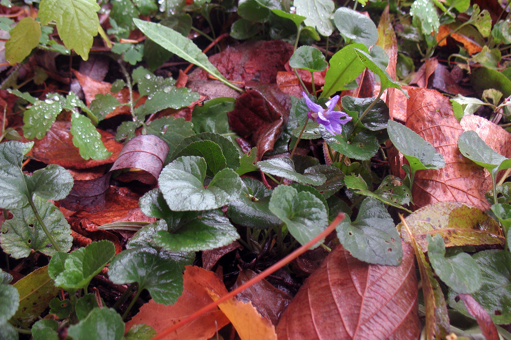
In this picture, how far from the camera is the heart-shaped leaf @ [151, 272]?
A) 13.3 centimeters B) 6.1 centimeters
A) 13.3 centimeters
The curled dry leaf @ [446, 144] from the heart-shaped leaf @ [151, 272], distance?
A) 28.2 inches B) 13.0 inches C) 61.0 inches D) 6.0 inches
D) 6.0 inches
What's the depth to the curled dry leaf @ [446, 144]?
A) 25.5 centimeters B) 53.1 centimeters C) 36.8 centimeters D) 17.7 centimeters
D) 17.7 centimeters
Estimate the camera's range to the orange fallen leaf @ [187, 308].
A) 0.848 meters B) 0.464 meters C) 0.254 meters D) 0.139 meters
D) 0.139 meters
